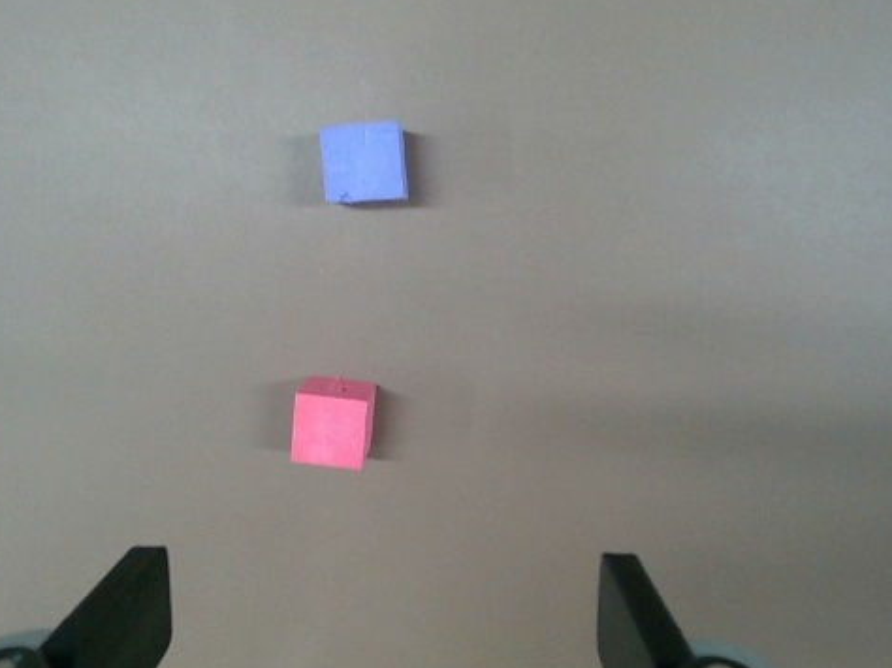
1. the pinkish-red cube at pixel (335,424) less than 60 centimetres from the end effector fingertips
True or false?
true
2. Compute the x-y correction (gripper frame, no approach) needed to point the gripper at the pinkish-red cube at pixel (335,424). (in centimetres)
To line the gripper up with the pinkish-red cube at pixel (335,424) in its own frame, it should move 6.8 centimetres to the left and 6.2 centimetres down.
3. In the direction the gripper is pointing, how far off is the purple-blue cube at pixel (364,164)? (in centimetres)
I'd say 41.8 centimetres.
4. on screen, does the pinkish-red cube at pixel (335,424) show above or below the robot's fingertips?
The pinkish-red cube at pixel (335,424) appears above the robot's fingertips in the picture.
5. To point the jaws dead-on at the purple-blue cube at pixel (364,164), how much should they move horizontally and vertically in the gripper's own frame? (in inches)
It's 1.7 inches to the left and 5.7 inches up.
